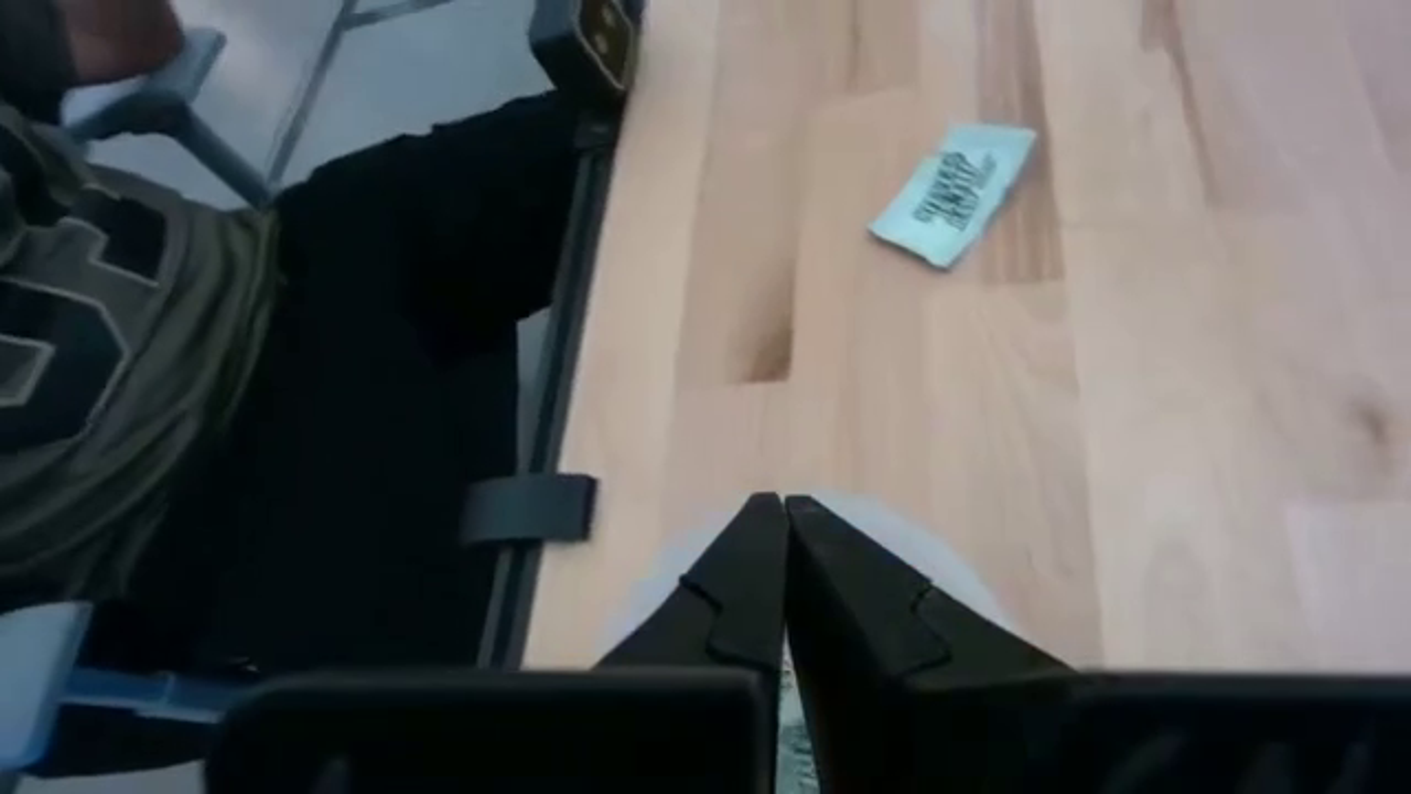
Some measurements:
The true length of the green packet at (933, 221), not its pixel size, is six centimetres.
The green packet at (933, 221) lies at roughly twenty-six centimetres from the camera.
